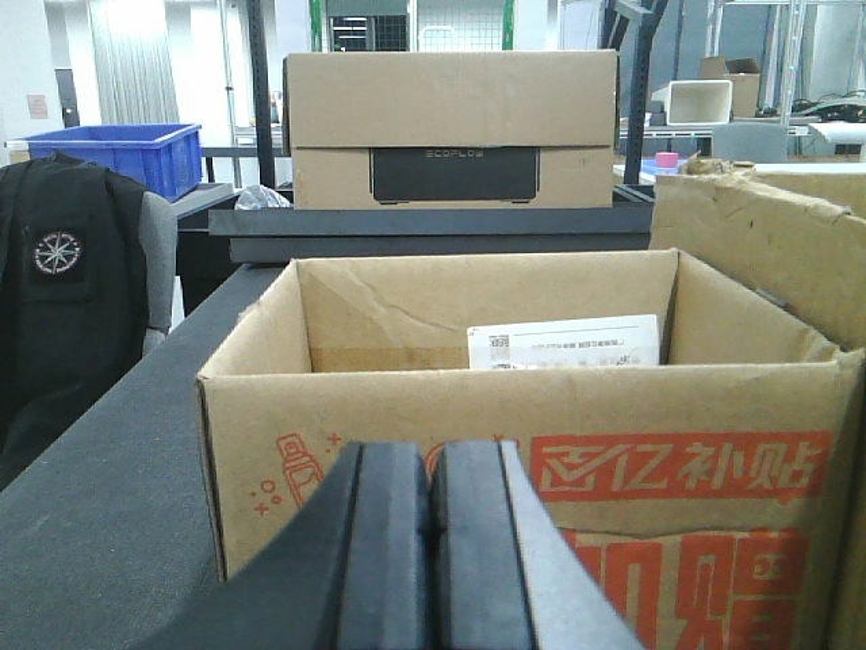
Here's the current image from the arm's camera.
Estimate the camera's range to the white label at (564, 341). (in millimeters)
346 mm or so.

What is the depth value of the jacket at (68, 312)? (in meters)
Somewhere near 1.083 m.

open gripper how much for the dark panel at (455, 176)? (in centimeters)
Roughly 7.3 cm.

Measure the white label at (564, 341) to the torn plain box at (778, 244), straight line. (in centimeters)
Around 10.8 cm, point to point.

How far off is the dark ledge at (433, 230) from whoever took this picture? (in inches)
That's 37.4 in.

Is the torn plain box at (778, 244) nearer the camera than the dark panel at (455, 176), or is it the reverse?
The torn plain box is closest.

